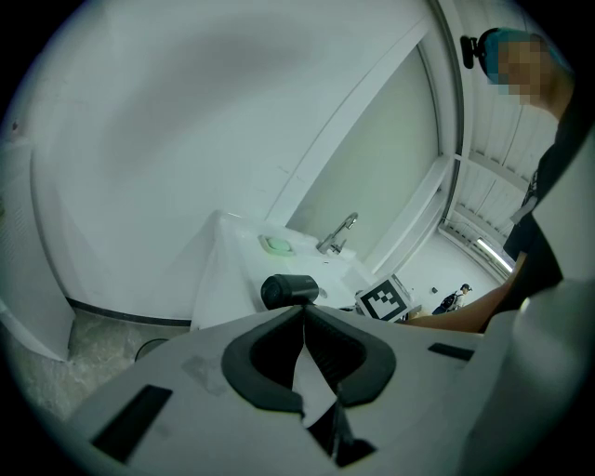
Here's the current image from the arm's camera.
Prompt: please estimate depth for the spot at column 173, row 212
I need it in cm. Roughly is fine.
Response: 33 centimeters.

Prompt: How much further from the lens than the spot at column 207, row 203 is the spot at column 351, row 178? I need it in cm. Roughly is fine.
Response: 40 centimeters.

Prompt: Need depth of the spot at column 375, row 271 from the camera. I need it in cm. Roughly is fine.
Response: 177 centimeters.

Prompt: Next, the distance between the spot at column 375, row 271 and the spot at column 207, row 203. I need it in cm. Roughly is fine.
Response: 201 centimeters.

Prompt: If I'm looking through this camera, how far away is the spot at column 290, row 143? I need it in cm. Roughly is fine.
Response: 39 centimeters.

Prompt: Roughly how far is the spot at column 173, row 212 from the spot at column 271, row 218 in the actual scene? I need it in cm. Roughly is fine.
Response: 33 centimeters.

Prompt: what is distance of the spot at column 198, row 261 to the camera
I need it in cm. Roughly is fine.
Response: 46 centimeters.

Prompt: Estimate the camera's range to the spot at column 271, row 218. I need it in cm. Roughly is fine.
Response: 52 centimeters.

